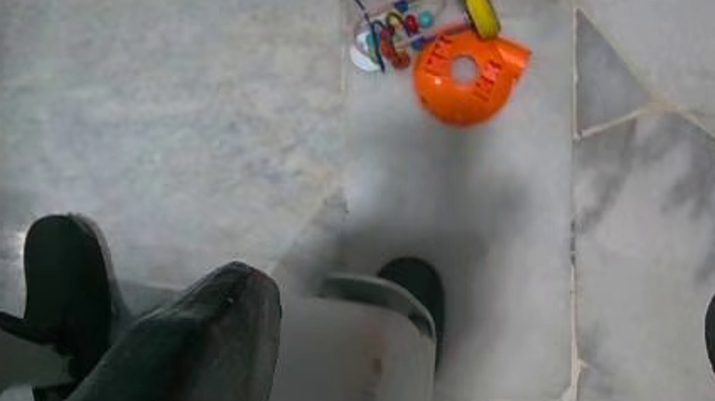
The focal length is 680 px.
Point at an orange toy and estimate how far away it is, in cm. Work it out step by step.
Location: (459, 100)
Edge pixels: (423, 50), (508, 98)
Apparent size = √((508 - 423)² + (98 - 50)²) = 98 px
Actual size ≈ 8.6 cm
Depth = focal length × actual size / apparent size = 680 × 8.6 / 98 = 59.7 cm
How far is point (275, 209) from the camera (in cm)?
63.0
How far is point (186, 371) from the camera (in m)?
0.07
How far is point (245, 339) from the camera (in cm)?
8.5
